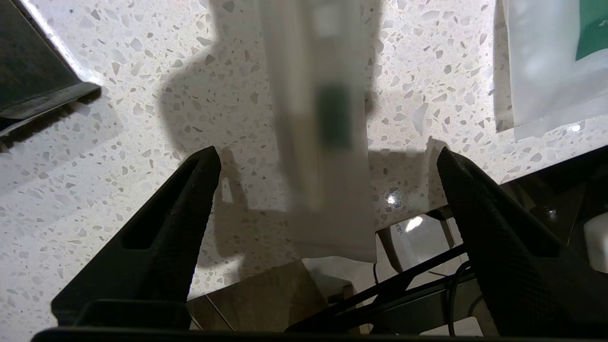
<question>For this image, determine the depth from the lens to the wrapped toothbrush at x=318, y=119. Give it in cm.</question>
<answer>13.0 centimetres</answer>
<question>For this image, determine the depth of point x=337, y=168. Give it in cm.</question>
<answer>14.0 centimetres</answer>
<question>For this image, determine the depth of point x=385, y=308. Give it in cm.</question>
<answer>27.6 centimetres</answer>
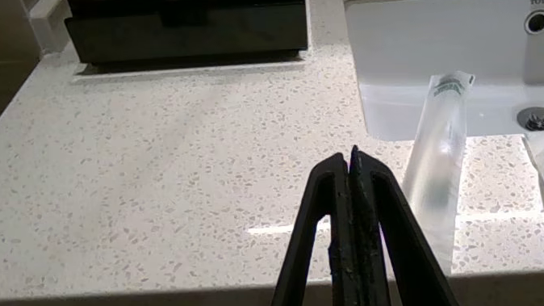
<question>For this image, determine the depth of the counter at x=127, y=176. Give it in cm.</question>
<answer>39.3 centimetres</answer>
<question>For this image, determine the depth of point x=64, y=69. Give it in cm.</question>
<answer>53.2 centimetres</answer>
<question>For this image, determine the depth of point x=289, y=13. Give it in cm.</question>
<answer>47.4 centimetres</answer>
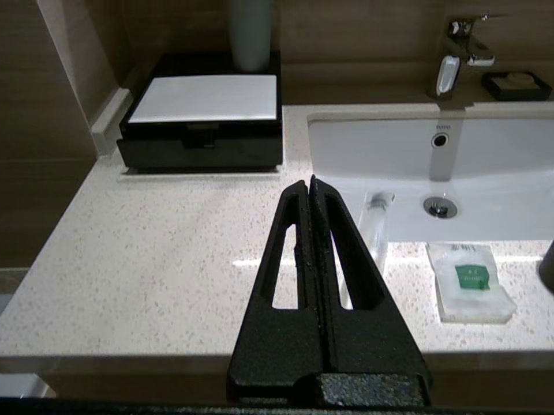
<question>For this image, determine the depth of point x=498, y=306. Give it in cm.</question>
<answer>33.7 centimetres</answer>
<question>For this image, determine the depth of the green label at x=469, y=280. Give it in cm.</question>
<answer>35.1 centimetres</answer>
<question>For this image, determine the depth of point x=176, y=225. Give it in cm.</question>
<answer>44.5 centimetres</answer>
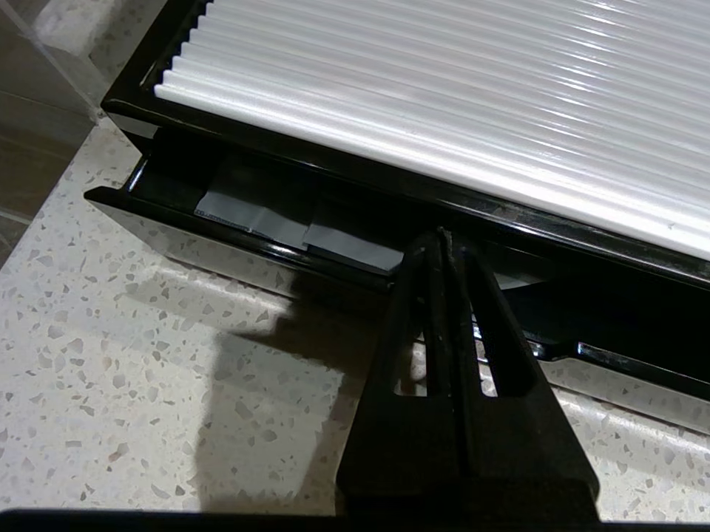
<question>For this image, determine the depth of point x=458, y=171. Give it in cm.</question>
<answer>11.4 centimetres</answer>
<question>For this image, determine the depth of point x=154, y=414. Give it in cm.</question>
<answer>16.5 centimetres</answer>
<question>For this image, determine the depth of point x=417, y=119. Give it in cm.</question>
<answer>12.0 centimetres</answer>
